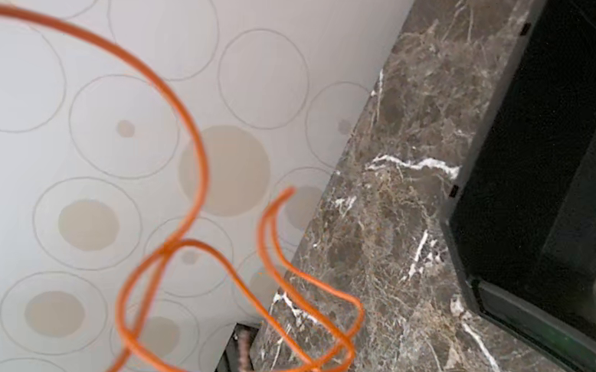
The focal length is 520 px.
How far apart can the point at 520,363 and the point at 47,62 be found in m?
0.524

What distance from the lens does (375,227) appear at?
1.619 feet

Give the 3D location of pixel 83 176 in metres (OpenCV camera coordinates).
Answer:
(-0.223, -0.003, 0.627)

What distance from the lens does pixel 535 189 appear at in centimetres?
28.7

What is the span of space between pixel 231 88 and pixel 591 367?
0.510 m

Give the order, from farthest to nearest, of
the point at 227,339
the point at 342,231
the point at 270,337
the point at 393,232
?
the point at 227,339 > the point at 270,337 > the point at 342,231 > the point at 393,232

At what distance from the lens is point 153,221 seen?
65.9cm

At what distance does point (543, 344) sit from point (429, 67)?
0.327 m

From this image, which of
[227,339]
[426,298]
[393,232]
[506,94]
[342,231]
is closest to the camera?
[506,94]

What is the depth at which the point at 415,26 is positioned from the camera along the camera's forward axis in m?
0.565

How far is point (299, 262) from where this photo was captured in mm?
618

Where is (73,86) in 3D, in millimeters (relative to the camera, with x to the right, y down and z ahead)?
(-218, -88, 603)

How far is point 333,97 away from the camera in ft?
2.198

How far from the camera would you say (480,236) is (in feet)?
0.919

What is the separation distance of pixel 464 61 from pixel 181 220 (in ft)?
1.251

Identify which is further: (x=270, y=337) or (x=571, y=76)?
(x=270, y=337)

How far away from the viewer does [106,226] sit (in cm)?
64.8

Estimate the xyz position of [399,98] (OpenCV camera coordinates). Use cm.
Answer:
(10.9, -8.4, 54.2)

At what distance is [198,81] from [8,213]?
0.237 meters

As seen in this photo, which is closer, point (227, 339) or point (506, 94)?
point (506, 94)

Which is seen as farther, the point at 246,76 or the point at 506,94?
the point at 246,76

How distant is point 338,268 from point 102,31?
1.060 ft

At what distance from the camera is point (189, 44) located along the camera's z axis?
2.024ft
